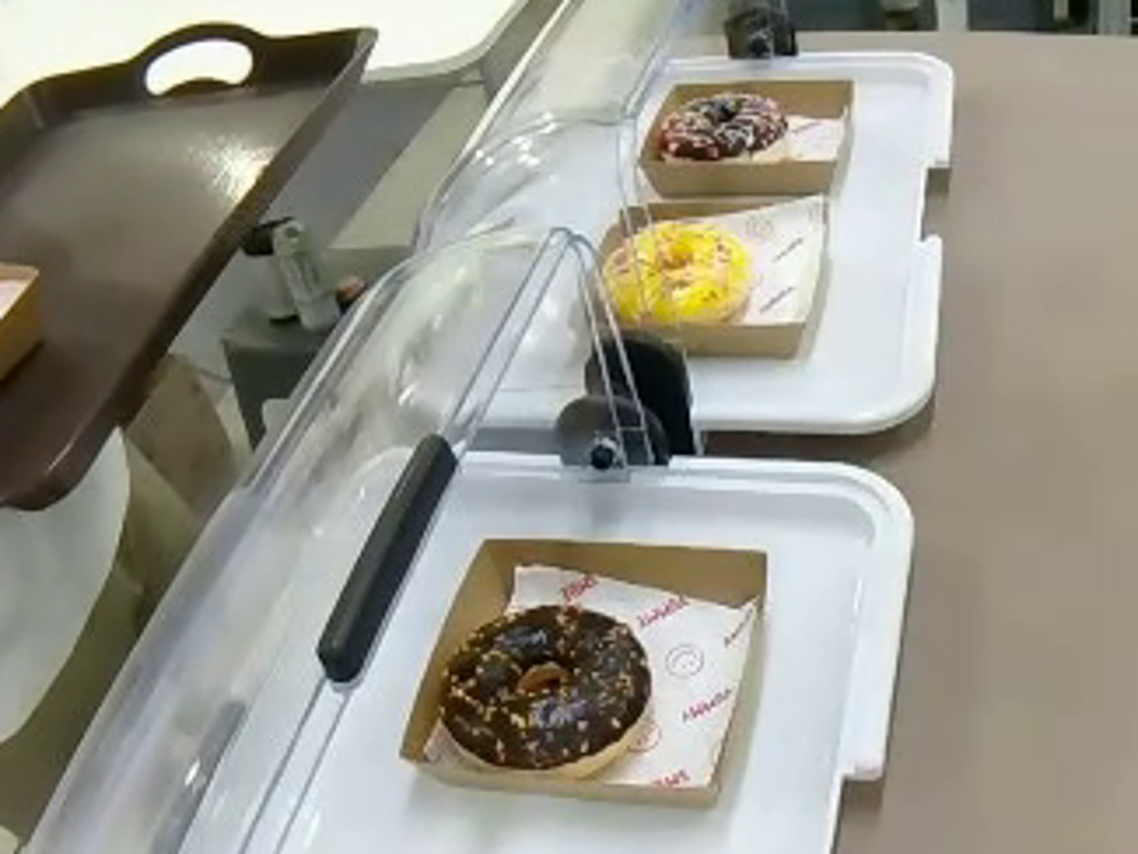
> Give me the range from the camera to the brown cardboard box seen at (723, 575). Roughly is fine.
About 591 millimeters.
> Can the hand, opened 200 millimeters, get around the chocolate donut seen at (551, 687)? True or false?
True.
